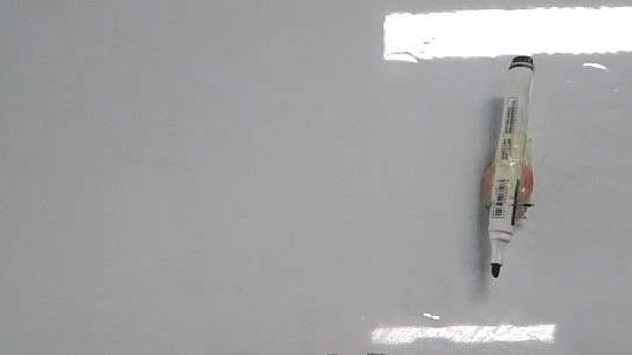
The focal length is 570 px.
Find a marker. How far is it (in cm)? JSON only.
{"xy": [509, 176], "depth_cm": 33.4}
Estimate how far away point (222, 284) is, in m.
0.334
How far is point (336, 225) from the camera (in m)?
0.346
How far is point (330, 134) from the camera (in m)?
0.362
